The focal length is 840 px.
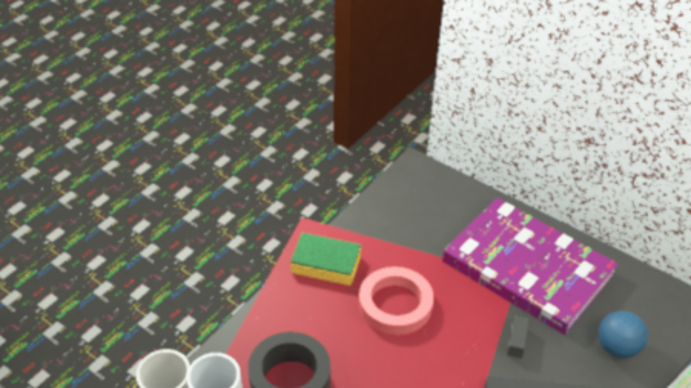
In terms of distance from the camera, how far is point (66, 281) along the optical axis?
2410 millimetres

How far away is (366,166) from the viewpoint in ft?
9.076

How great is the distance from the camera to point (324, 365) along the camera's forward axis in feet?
3.705

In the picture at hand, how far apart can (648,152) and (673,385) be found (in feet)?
1.255

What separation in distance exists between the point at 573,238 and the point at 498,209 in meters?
0.130

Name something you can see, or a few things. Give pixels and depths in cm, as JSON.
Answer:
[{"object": "block", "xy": [518, 336], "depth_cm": 119.5}]

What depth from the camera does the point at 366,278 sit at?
49.97 inches

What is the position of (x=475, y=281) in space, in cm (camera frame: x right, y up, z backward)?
(20.1, -13.6, -129.8)

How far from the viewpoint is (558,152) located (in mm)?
1430

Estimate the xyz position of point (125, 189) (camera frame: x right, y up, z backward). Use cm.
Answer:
(-70.6, 1.5, -267.9)

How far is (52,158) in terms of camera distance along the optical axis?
9.110 feet

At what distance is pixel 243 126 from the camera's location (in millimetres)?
2901

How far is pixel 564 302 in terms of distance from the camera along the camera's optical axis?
123.7 cm
